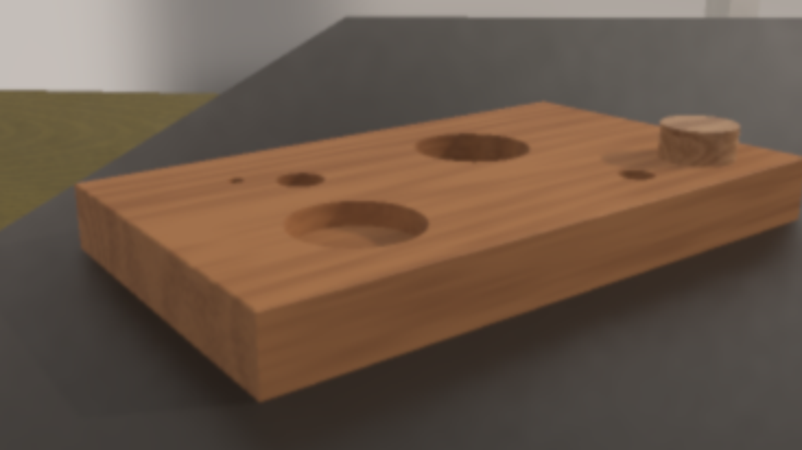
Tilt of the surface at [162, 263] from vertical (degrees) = 1
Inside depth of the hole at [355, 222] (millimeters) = 8
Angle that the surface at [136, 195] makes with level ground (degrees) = 0
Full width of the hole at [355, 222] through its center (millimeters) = 41
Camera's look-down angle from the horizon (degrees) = 19
